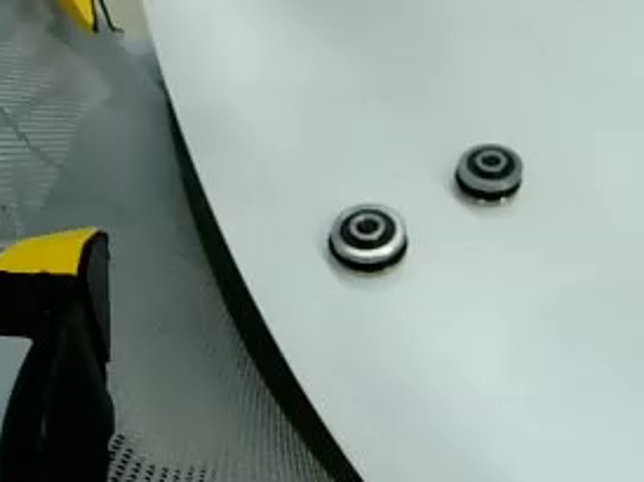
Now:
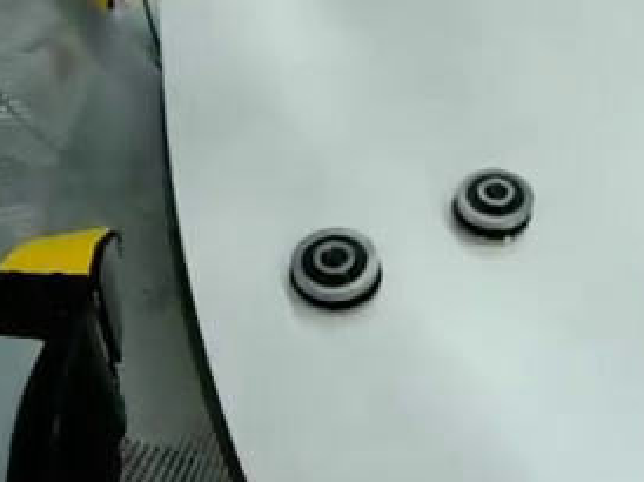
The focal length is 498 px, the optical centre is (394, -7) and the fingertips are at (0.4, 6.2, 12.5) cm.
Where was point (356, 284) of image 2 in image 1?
[388, 248]
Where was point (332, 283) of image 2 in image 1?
[367, 247]
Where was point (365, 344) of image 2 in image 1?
[400, 301]
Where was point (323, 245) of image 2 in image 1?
[357, 217]
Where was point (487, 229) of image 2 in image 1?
[486, 192]
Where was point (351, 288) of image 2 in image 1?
[384, 251]
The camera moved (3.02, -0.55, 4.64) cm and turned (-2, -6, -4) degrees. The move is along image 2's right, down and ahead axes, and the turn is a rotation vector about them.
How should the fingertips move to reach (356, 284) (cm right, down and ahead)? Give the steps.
Same point in image 1: (388, 248)
Lens distortion: large, but it has little effect on this depth
With the camera's turn undone = (388, 248) rotated by (2, 6, 4) degrees = (423, 228)
Disparity in x = 423 - 356 = 67 px
Pixels from centre = 423 - 394 = 29 px
Depth = (focal length · move right - pixels from centre · move ahead) / disparity = (498 · 3.02 - 29 · 4.64) / 67 = (1503.96 - 134.56) / 67 = 1369.4 / 67 = 20.4 cm
Right of the camera ≈ -1.8 cm
Down from the camera ≈ 13.7 cm
From the fingertips = (right, down, depth) - fingertips = (-1.8, 13.7, 20.4) - (0.4, 6.2, 12.5) = (-2.2, 7.5, 7.9) cm
Between the fingers? no
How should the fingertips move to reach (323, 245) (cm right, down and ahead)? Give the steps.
Same point in image 1: (357, 217)
Lens distortion: large, but it has little effect on this depth
With the camera's turn undone = (357, 217) rotated by (2, 6, 4) degrees = (395, 194)
Disparity in x = 395 - 323 = 72 px
Pixels from centre = 395 - 394 = 1 px
Depth = (focal length · move right - pixels from centre · move ahead) / disparity = (498 · 3.02 - 1 · 4.64) / 72 = (1503.96 - 4.64) / 72 = 1499.32 / 72 = 20.8 cm
Right of the camera ≈ -3.3 cm
Down from the camera ≈ 11.7 cm
From the fingertips = (right, down, depth) - fingertips = (-3.3, 11.7, 20.8) - (0.4, 6.2, 12.5) = (-3.7, 5.5, 8.3) cm
Between the fingers? no
